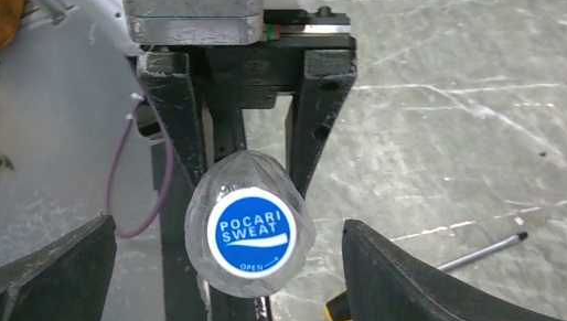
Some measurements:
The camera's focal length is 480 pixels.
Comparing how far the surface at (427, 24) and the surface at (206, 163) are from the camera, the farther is the surface at (427, 24).
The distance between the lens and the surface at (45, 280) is 95 millimetres.
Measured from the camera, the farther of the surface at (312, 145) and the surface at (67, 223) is the surface at (67, 223).
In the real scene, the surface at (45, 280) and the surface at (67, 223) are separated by 574 millimetres, point to point.
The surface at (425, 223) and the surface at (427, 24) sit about 244 millimetres from each other.
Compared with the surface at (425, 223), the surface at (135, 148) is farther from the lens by 139 millimetres.
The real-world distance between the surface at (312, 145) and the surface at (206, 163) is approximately 54 millimetres.
